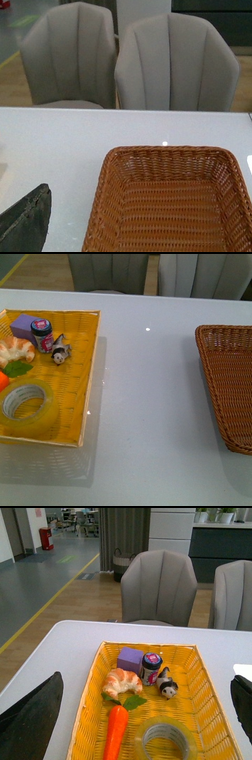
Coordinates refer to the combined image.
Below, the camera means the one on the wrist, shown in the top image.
Question: Can you tell me how I should move the hand, sideways, vertically and forward or back, to get to the basket at 98,226?
Answer: left by 7.6 centimetres; down by 25.9 centimetres; forward by 20.9 centimetres

